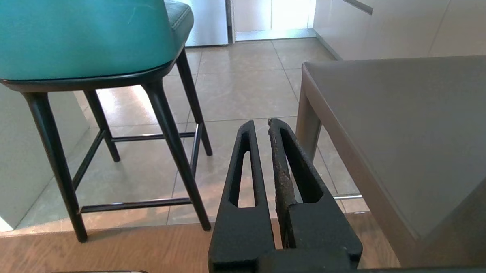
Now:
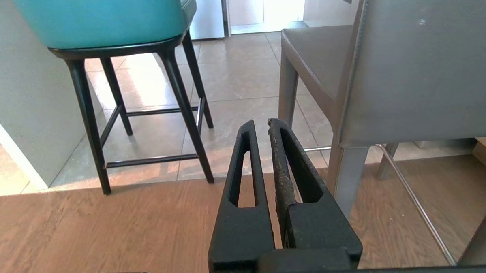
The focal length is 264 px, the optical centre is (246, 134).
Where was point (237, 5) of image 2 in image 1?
[242, 10]
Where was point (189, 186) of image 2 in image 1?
[180, 233]
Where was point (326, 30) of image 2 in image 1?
[366, 66]
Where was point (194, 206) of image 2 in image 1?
[185, 262]
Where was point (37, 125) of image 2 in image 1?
[2, 156]
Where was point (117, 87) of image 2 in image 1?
[101, 112]
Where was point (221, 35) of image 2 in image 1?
[225, 42]
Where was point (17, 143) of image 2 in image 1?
out of view
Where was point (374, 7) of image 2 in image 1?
out of view
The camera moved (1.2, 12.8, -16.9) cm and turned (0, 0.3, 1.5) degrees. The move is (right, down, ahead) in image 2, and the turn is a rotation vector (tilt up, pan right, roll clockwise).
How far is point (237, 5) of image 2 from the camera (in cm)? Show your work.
Match in image 1: (242, 10)
Lens distortion: small
With the camera's turn undone = (242, 10) rotated by (0, -0.3, -1.5) degrees = (237, 10)
Disparity in y = 10 − 5 = 5 px, too small to triangulate
Depth by eye ≈ 232.9 cm
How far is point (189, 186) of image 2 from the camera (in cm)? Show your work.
Match in image 1: (180, 233)
Lens distortion: small
With the camera's turn undone = (180, 233) rotated by (0, -0.3, -1.5) degrees = (181, 235)
Disparity in y = 235 − 186 = 49 px
Pixels from centre = 235 − 134 = 101 px
Depth = (focal length × move down − pixels from centre × move ahead) ÷ disparity = (264 × 12.8 − 101 × (-16.9)) ÷ 49 = (3379.2 − (-1706.9)) ÷ 49 = 5086.1 ÷ 49 = 103.8 cm
